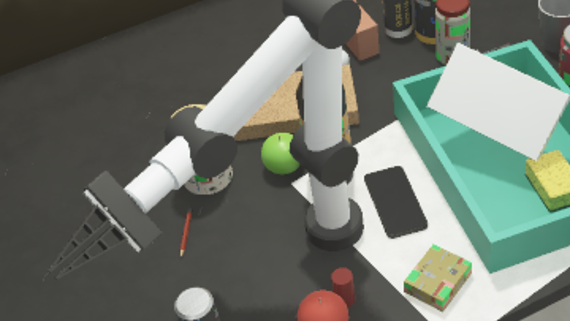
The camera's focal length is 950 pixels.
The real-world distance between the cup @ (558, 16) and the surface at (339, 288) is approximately 0.66 m.
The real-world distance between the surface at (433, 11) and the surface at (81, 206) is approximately 0.71 m.
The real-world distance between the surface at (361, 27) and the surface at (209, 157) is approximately 0.58 m.
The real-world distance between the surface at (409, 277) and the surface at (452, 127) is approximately 0.34 m.
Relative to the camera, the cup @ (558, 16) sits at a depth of 1.66 m.
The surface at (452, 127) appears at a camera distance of 1.63 m.
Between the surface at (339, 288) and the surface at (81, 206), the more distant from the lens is the surface at (81, 206).
